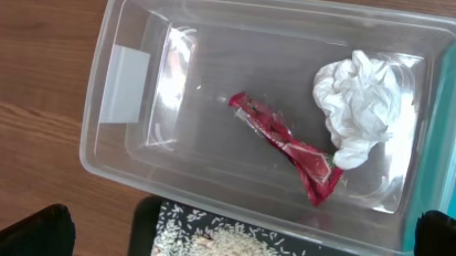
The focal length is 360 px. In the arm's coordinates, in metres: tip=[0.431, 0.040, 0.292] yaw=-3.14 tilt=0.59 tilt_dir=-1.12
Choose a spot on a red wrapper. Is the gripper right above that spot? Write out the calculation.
Red wrapper: at (319, 174)
Where the gripper would land: (320, 151)
Error right in the picture ~ -0.001 m
Error up in the picture ~ -0.024 m
Picture right, in the arm's axes = (cos(yaw), sin(yaw)) = (cos(-3.14), sin(-3.14)) = (-1.000, -0.002)
Picture up, in the arm's axes = (-sin(yaw), cos(yaw)) = (0.002, -1.000)
Move = error right * picture right + error up * picture up = -0.001 * (-1.000, -0.002) + (-0.024) * (0.002, -1.000) = (0.001, 0.024) m
Target = tip + move = (0.431, 0.040) + (0.001, 0.024) = (0.432, 0.064) m
Length of the move = sqrt(0.001**2 + 0.024**2) = 0.024 m
Lined up (within 0.02 m)? 0.024 >= 0.02, so no
